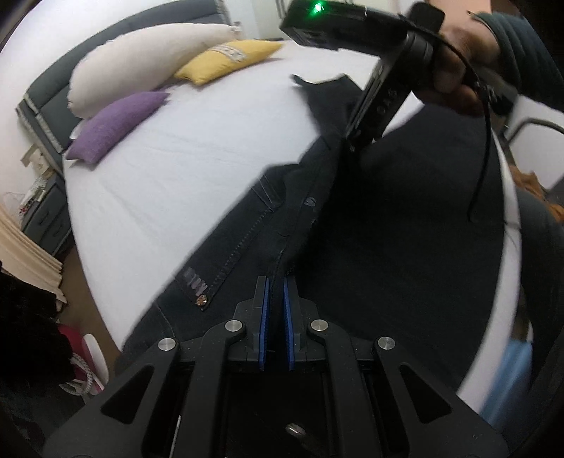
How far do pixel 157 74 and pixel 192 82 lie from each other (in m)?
0.27

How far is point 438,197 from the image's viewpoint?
0.21m

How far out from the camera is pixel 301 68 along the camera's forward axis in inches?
26.38

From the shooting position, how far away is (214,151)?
406 mm

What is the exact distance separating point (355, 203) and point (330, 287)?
0.11 meters

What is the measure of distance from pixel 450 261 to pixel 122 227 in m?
0.50

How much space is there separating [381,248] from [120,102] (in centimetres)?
98.7

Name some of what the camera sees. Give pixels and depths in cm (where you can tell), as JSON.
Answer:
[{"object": "white pillow", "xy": [141, 60]}, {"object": "nightstand", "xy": [42, 208]}, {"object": "purple pillow", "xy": [116, 123], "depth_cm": 55.6}, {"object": "white bed", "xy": [197, 169], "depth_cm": 38.1}, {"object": "curtain", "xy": [25, 257]}, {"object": "yellow pillow", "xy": [229, 58], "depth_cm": 68.7}]

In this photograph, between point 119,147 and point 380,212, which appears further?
point 119,147

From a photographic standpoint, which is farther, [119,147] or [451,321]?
[119,147]

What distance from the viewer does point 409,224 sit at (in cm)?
20.7

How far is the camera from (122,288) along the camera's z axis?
26.2 centimetres

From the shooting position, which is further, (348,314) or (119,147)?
(119,147)

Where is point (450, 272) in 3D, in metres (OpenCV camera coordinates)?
(0.167, 0.043, 0.159)

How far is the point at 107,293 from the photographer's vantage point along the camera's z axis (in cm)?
26.2

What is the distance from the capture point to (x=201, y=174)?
370mm

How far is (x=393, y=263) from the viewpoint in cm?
19.1

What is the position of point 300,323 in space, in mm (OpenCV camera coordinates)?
(9, 38, 81)
